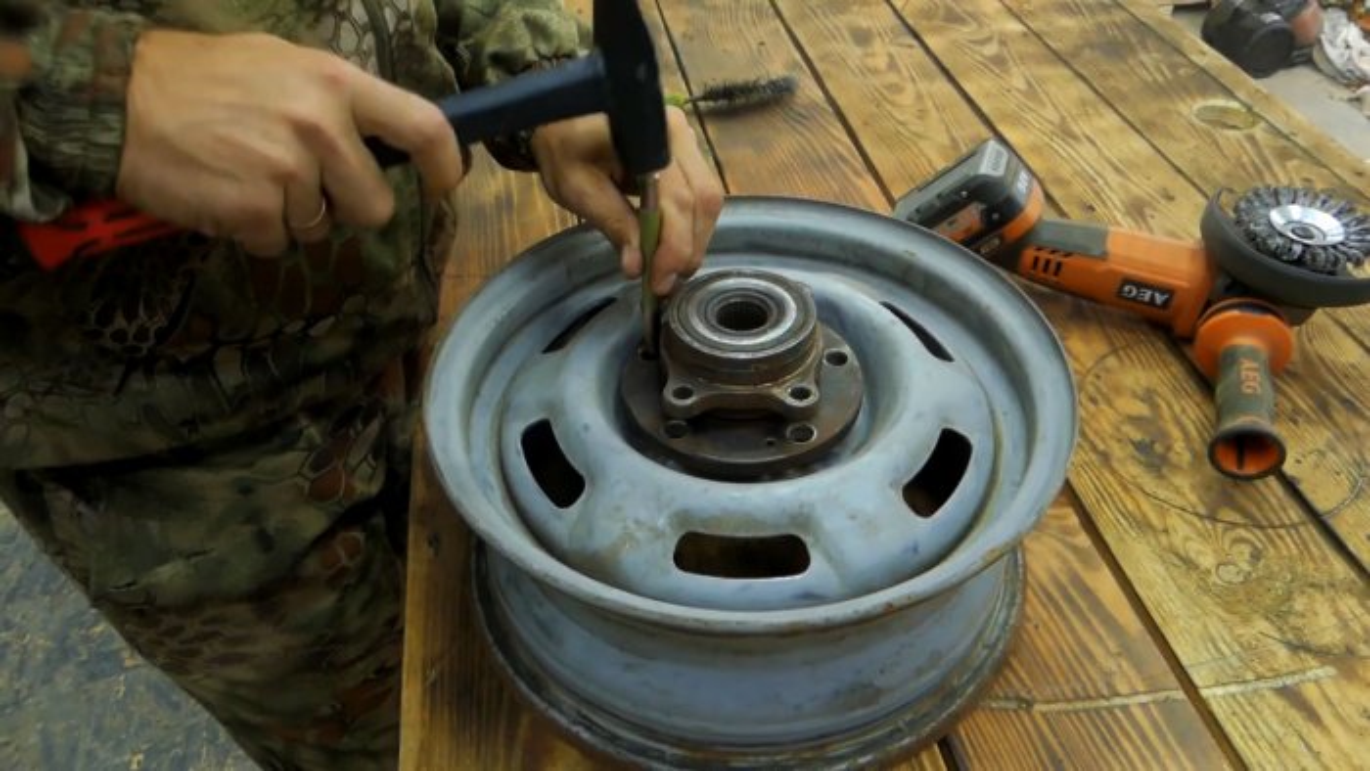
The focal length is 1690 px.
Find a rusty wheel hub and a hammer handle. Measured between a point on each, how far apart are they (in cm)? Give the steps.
Rusty wheel hub: at (744, 378), depth ≈ 85.0 cm
Hammer handle: at (458, 112), depth ≈ 78.9 cm
Difference in the image plane ≈ 18.4 cm
Depth difference = 85.0 - 78.9 = 6.1 cm
Total distance = sqrt(difference in the image plane^2 + depth difference^2) = sqrt(18.4^2 + 6.1^2) = 19.4 cm
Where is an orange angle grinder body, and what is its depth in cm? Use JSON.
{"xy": [1134, 284], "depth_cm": 112.6}
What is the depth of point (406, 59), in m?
0.969
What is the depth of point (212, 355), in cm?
93.7
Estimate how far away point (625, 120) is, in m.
0.806
